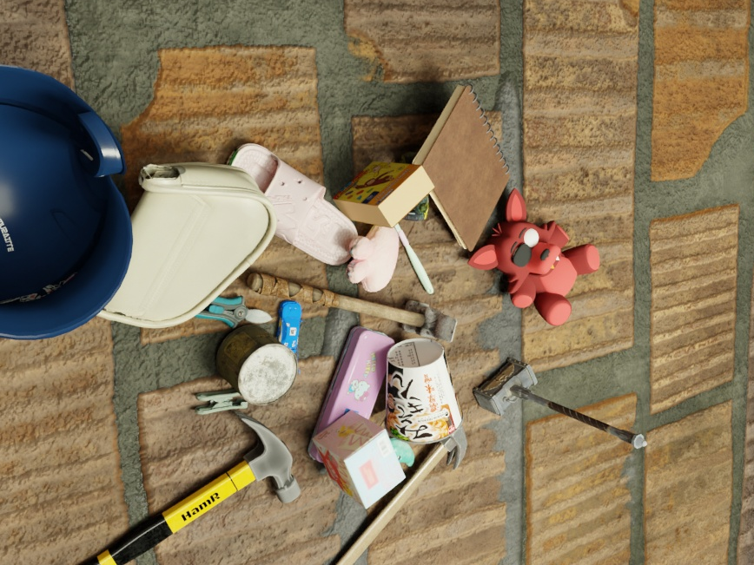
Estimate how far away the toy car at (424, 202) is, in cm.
121.8
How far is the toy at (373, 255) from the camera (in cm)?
117.5
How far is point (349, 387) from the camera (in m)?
1.201
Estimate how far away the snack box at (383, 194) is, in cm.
113.9
